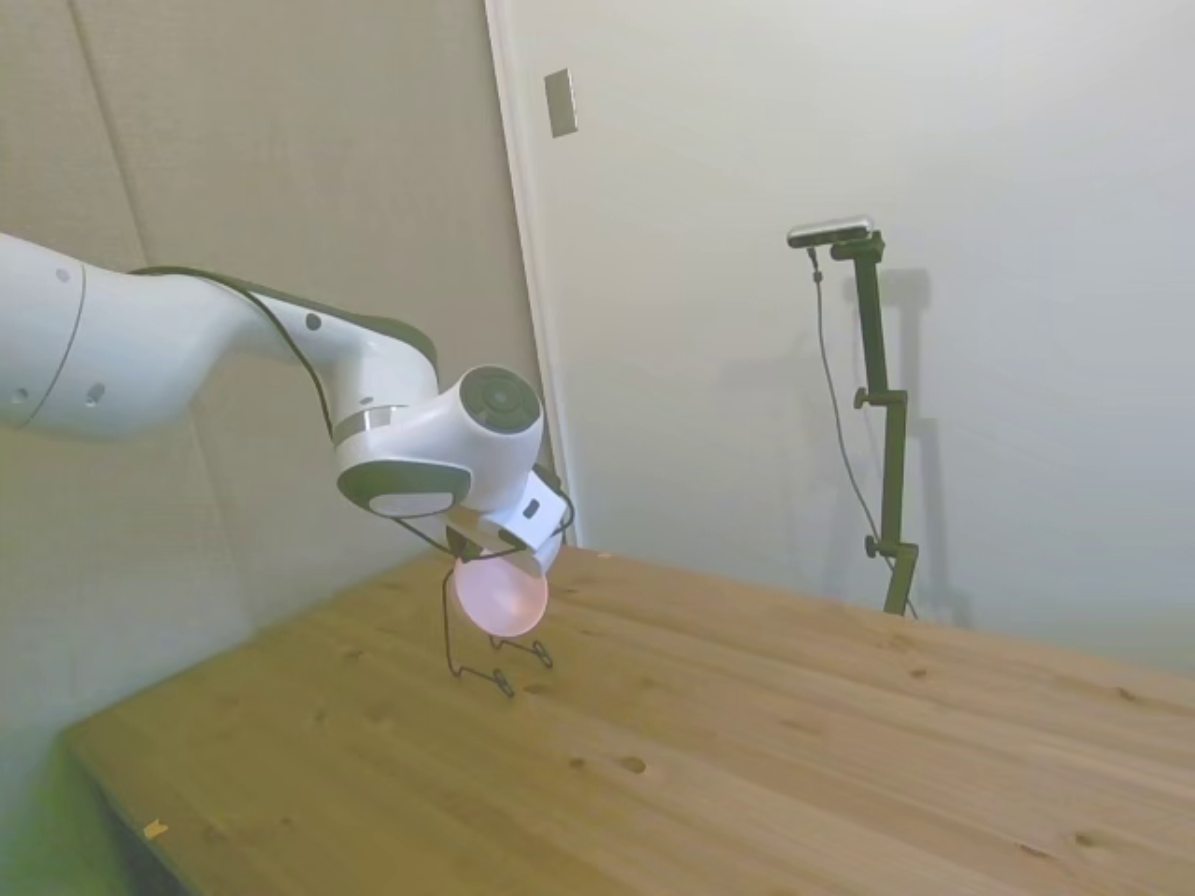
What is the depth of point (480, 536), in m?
0.79
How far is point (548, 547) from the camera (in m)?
0.75
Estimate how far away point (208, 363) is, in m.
0.49
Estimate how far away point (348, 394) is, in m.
0.62
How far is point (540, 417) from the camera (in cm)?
62.3
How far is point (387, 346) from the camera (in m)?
0.64
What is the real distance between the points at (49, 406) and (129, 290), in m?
0.08
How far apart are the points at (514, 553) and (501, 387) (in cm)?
23.3
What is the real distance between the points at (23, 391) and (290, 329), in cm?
20.1
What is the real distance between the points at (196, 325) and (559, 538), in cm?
39.9
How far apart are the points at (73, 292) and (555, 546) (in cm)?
46.7
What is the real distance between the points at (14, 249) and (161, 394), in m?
0.10
